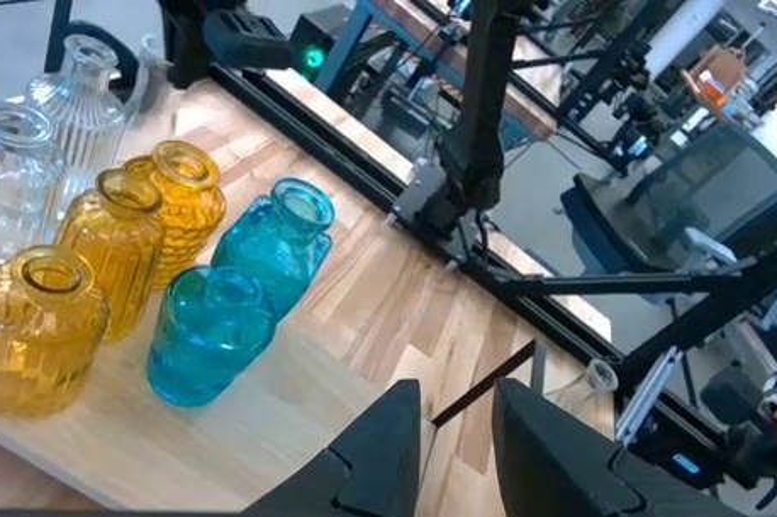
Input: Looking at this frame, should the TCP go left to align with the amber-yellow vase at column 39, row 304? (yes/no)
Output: Yes.
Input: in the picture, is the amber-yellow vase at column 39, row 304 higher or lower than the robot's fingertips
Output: Higher.
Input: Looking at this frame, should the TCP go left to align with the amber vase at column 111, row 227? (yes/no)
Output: Yes.
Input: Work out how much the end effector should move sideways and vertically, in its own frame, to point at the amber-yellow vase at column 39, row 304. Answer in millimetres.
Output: left 191 / down 32
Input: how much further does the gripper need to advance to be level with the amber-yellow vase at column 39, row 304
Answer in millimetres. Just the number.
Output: 150
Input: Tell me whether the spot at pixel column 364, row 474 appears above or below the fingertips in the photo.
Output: Below.
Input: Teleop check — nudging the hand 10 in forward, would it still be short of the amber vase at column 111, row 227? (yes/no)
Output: No.
